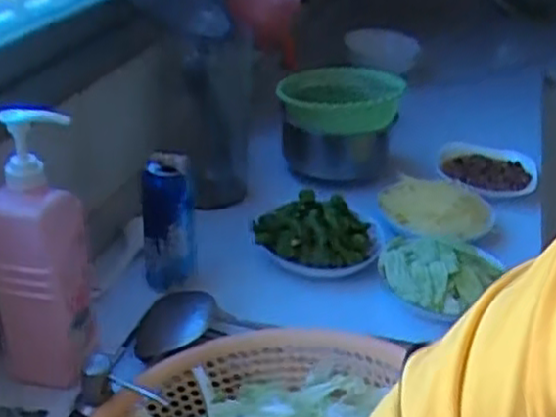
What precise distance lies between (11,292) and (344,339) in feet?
1.16

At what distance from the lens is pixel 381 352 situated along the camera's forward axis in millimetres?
794

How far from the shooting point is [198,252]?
950 mm

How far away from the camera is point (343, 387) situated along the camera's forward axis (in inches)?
29.61

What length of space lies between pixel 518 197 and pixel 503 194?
0.03 meters

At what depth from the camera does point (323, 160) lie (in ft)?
3.79

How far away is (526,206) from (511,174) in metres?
0.08

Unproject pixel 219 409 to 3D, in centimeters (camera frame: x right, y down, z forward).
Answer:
(-6.0, 20.8, 75.6)

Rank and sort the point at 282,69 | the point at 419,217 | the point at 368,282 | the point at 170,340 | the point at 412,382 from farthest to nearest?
the point at 282,69 → the point at 419,217 → the point at 368,282 → the point at 170,340 → the point at 412,382

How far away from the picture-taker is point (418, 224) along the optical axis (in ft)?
3.32

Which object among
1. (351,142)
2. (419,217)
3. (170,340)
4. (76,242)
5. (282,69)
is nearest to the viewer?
(76,242)

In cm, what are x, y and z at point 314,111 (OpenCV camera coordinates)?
(5.5, -14.5, 108.4)

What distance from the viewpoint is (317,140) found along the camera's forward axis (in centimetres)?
112.4

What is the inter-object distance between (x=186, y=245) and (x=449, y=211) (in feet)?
1.26

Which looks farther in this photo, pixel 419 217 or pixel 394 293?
pixel 419 217

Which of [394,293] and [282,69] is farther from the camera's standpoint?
[282,69]

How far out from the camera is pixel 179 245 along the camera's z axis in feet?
2.96

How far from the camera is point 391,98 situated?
1.18 metres

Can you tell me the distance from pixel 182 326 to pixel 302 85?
1.614ft

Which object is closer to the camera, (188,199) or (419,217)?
(188,199)

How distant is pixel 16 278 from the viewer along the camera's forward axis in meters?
0.70

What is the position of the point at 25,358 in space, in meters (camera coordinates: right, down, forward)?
(-0.267, 0.159, 0.777)

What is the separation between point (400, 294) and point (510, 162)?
46.5 centimetres
